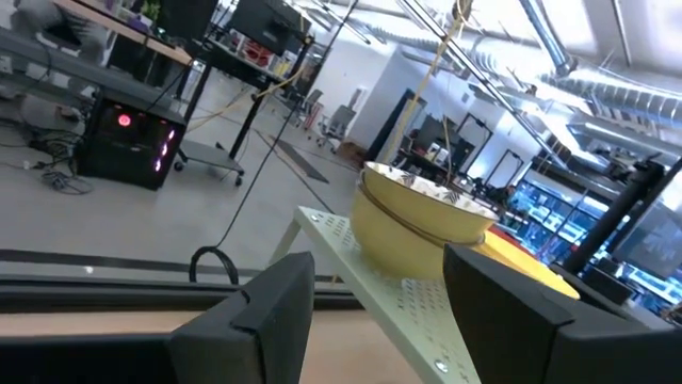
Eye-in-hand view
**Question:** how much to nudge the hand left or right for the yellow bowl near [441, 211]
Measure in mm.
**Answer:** Right 59 mm.

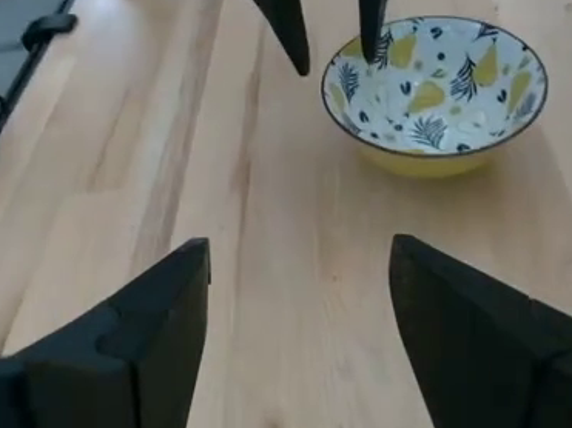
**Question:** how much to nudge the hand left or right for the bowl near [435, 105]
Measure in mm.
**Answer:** Right 113 mm.

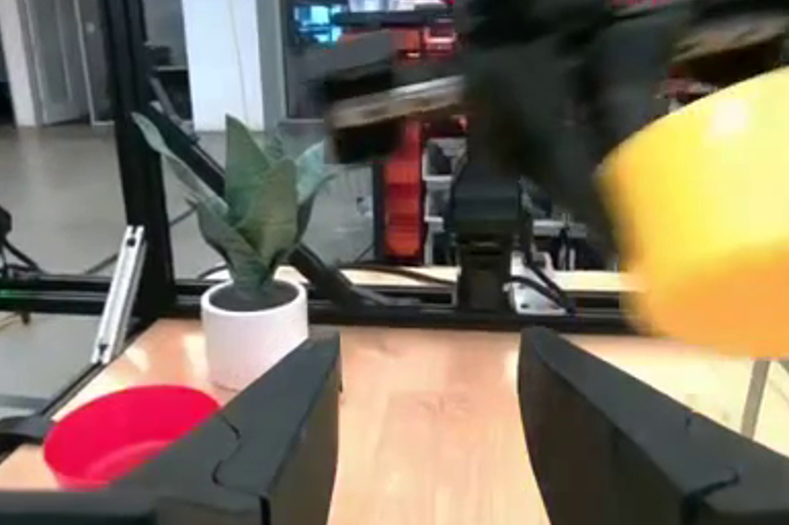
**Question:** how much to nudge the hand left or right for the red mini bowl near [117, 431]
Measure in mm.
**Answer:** Left 191 mm.

